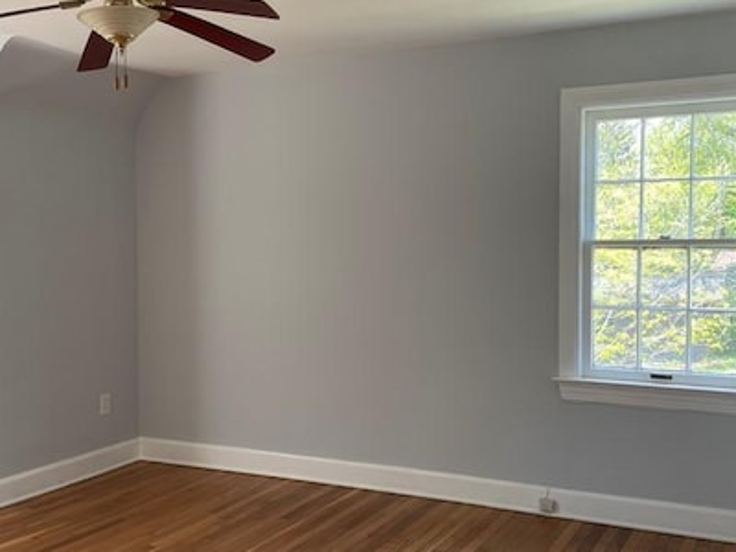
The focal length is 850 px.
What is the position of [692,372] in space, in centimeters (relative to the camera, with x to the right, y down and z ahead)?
(155, 46, 413)

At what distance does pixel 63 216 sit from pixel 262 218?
116 centimetres

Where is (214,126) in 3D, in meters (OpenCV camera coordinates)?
(-0.95, -0.92, 5.21)

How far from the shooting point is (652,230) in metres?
4.20

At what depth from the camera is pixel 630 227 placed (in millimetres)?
4246

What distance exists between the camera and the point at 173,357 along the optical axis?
17.9ft

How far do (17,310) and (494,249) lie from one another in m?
2.62

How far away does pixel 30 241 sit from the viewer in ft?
15.5

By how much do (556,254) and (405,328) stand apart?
0.93 meters

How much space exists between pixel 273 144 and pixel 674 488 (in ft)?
9.40

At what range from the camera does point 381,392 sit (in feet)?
15.8

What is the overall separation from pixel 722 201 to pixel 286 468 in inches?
111

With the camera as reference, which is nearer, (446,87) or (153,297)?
(446,87)

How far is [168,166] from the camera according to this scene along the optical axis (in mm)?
5382

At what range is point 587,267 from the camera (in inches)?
170

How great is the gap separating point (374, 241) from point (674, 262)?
158cm

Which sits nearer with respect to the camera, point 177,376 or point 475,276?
point 475,276

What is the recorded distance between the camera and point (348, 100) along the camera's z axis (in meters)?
4.82

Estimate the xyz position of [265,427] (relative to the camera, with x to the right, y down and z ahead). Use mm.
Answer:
(-621, 921, 5153)

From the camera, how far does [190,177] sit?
531cm
